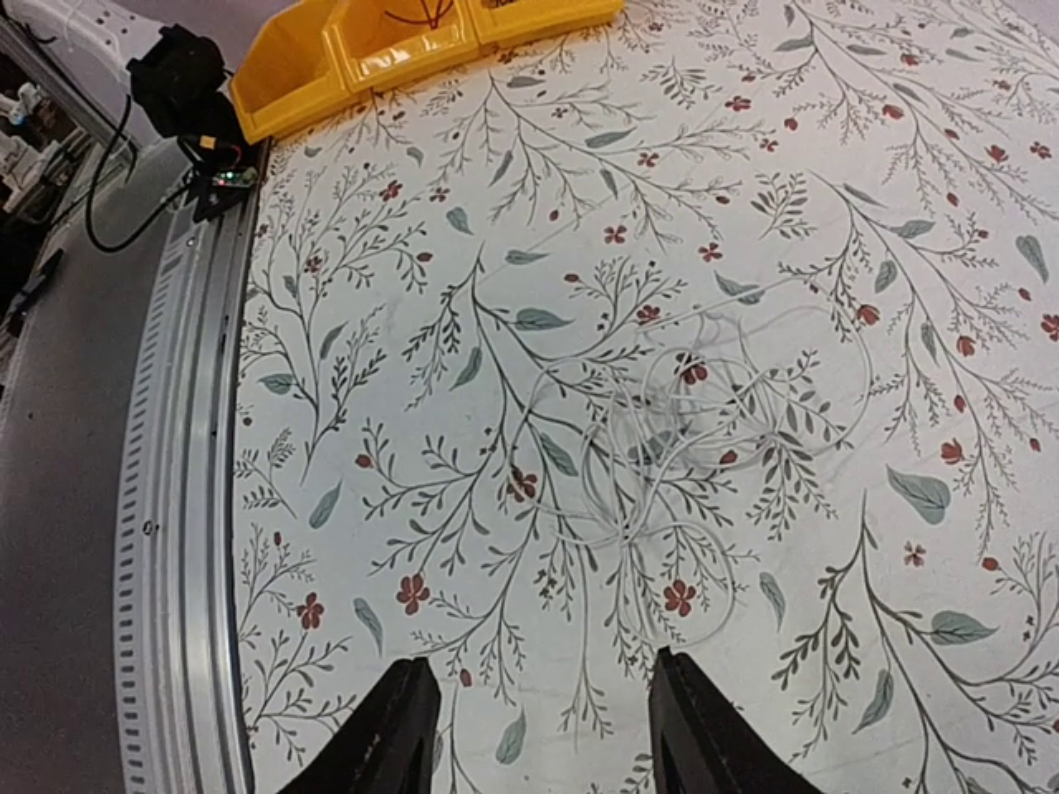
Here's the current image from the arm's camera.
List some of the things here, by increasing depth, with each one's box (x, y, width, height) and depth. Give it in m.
1. tangled white string: [506, 276, 368, 372]; 0.247 m
2. yellow plastic bin: [324, 0, 156, 94]; 0.462 m

